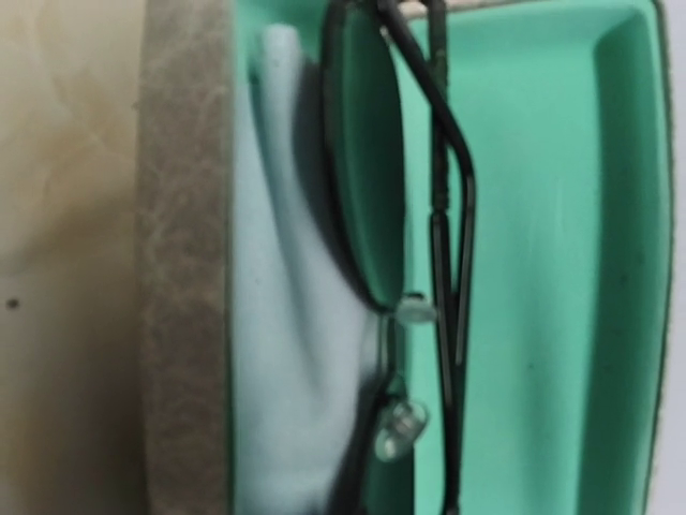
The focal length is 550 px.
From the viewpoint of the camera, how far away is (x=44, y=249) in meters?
0.083

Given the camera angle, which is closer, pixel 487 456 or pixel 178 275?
pixel 178 275

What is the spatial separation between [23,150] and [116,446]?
0.055 m

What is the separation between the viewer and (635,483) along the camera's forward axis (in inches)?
3.77

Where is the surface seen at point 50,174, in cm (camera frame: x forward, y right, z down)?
(8.3, -4.7, -1.4)

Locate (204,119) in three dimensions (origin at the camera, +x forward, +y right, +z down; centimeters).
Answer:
(8.4, -2.1, -2.2)

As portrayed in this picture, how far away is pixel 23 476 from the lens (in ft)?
0.260

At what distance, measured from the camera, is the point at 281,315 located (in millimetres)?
93

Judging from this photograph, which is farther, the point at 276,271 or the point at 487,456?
the point at 487,456

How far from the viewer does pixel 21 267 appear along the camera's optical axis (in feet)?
0.263

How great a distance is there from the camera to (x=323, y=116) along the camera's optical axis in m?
0.094

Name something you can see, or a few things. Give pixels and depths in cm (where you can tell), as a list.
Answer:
- open grey speckled case (182, 268): 8.7 cm
- pale blue cloth (289, 322): 9.4 cm
- round dark wire sunglasses (364, 172)

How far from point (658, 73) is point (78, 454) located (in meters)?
0.128

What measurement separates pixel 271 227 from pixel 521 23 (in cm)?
7.1

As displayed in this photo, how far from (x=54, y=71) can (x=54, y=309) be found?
0.131ft

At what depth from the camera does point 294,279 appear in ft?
0.308

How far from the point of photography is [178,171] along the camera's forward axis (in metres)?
0.086

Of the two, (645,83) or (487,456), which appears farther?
(487,456)
